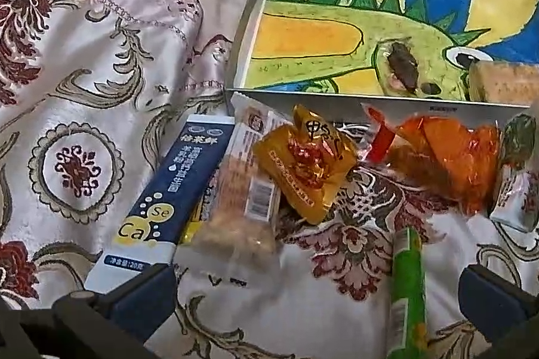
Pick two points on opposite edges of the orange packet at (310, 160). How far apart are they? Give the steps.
True span: about 5.8 cm
Edges: (278, 127), (338, 190)
Apparent span = sqrt((338 - 278)^2 + (190 - 127)^2) = 87 px
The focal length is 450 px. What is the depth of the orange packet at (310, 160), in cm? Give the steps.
Depth = focal length * true span / apparent span = 450 * 5.8 / 87 = 30.0 cm
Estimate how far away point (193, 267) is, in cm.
21.8
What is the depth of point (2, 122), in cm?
27.0
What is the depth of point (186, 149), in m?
0.304
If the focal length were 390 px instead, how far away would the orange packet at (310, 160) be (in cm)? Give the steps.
Depth = focal length * true span / apparent span = 390 * 5.8 / 87 = 26.0 cm
